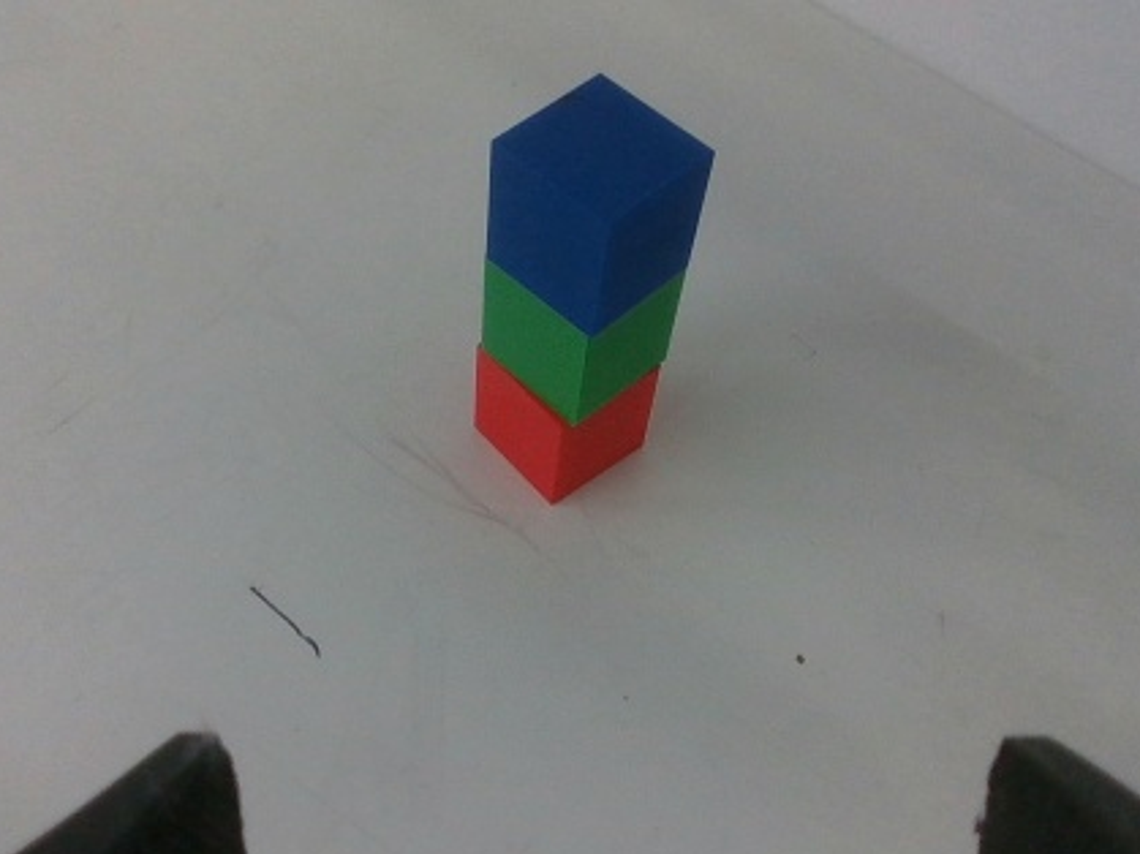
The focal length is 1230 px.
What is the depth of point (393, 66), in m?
0.632
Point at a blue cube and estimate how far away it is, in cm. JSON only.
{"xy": [599, 172], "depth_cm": 36.9}
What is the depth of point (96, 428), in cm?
48.7
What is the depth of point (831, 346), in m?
0.547
